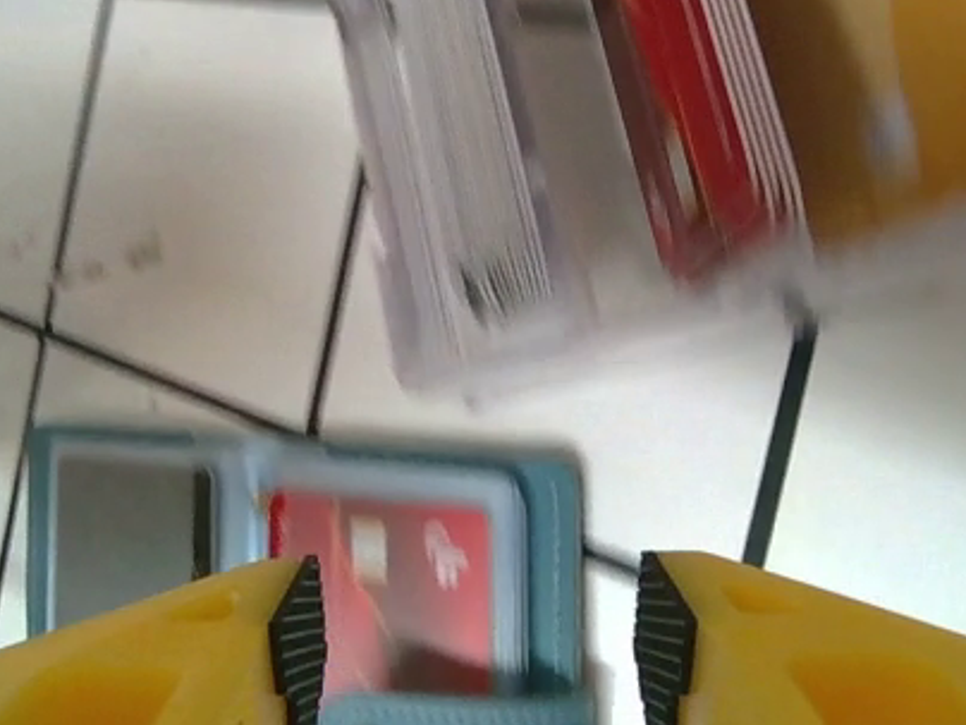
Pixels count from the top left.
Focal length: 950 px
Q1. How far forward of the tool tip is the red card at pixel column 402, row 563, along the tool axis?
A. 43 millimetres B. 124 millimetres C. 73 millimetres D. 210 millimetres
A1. C. 73 millimetres

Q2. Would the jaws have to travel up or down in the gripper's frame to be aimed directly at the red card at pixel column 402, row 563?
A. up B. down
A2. B. down

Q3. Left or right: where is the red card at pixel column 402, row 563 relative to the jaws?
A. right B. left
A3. B. left

